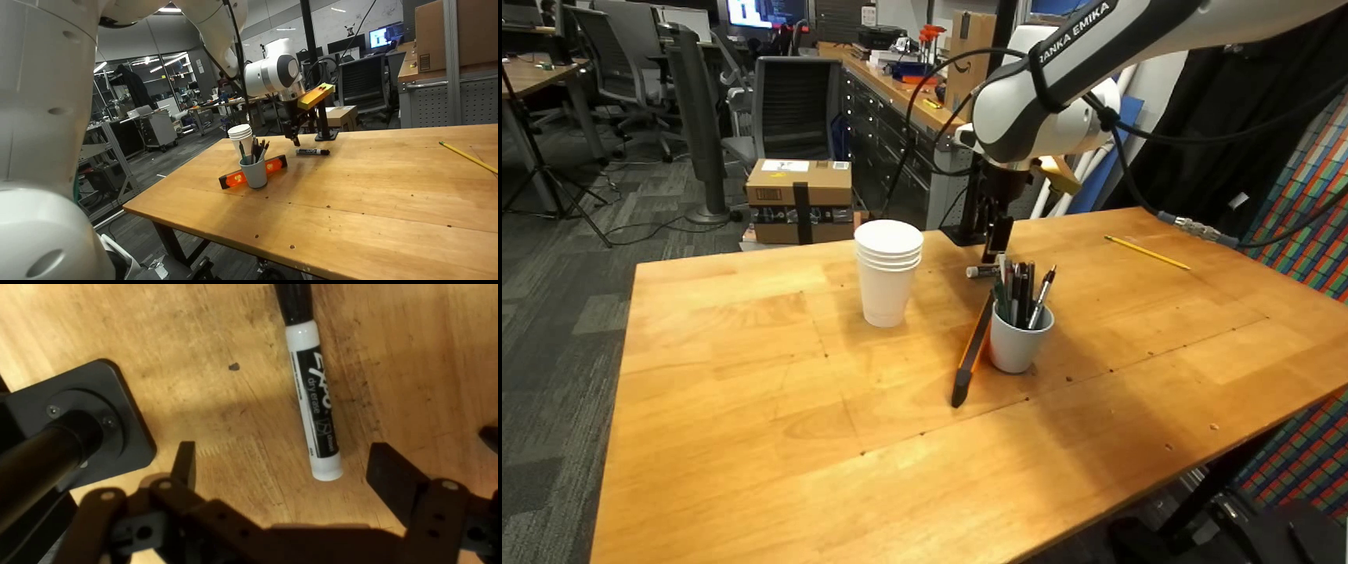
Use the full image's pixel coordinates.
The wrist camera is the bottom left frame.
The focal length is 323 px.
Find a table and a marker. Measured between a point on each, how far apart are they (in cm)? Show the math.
Table: at (168, 315), depth ≈ 18.8 cm
Marker: at (312, 389), depth ≈ 17.3 cm
Gap in the image plane ≈ 9.1 cm
Depth gap = 18.8 − 17.3 = 1.5 cm
Straight-line distance = √(gap in the image plane² + depth gap²) = √(9.1² + 1.5²) = 9.2 cm
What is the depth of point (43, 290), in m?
0.193
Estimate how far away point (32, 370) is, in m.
0.212
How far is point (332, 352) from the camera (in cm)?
18.3
